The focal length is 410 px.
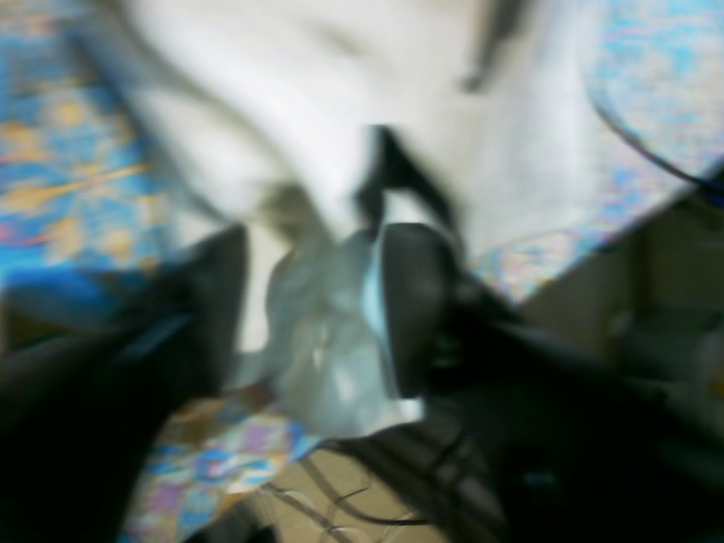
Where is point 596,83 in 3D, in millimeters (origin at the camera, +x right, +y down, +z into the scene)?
(175, -141, 323)

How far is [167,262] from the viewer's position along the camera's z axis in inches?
6.19

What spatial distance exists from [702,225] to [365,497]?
6.199 feet

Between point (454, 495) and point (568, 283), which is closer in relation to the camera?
point (454, 495)

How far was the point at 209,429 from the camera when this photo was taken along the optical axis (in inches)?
6.84

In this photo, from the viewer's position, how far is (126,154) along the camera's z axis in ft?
0.479

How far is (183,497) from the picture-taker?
170 mm

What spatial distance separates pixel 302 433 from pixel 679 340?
7.422 ft

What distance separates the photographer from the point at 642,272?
202.6cm

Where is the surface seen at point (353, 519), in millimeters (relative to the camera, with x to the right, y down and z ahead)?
(-27, 712, 1168)

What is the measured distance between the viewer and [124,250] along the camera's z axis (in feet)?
0.487

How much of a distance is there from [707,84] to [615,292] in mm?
1707

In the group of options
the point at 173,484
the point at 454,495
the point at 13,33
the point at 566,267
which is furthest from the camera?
the point at 566,267

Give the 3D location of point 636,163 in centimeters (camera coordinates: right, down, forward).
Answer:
(23.2, -9.2, 36.8)

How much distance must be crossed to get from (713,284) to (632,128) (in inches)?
83.11

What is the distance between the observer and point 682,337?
194.3 centimetres

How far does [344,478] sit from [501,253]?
1.057 m

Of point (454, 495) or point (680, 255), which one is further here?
point (680, 255)

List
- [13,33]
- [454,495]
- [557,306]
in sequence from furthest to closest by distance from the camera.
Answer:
1. [557,306]
2. [454,495]
3. [13,33]

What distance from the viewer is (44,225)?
13.3 centimetres

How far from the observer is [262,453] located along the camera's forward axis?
0.189 m

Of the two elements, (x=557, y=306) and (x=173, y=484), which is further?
(x=557, y=306)

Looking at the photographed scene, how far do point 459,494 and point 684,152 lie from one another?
392mm
